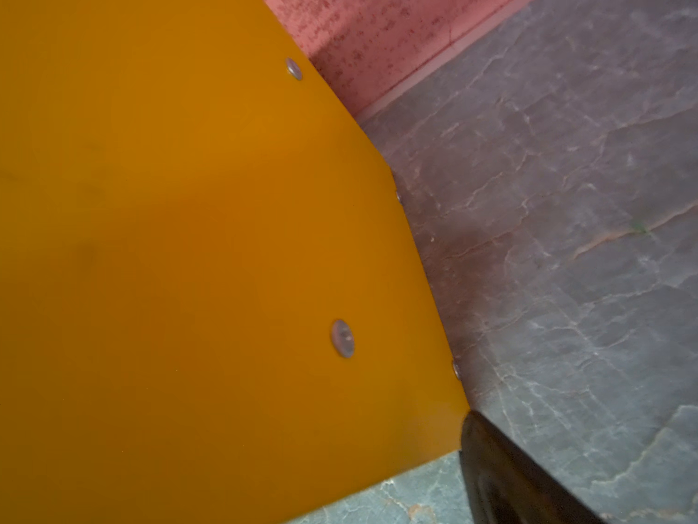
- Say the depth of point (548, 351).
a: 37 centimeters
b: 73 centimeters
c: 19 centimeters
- c
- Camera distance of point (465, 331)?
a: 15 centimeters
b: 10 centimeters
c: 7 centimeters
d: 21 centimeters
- d
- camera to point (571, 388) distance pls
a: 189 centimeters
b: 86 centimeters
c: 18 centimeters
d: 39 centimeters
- c
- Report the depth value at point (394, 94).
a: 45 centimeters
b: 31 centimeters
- b
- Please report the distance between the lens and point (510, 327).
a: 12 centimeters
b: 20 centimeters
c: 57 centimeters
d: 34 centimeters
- b
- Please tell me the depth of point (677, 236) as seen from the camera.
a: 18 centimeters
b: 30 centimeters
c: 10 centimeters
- a
